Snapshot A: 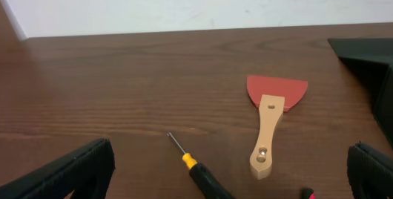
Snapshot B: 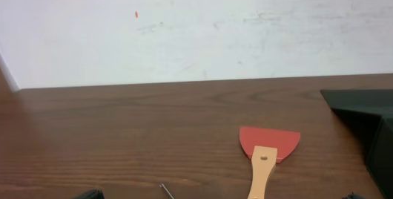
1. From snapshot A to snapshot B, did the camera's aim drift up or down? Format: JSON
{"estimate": "up"}
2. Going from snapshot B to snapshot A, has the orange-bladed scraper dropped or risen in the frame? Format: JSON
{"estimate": "risen"}
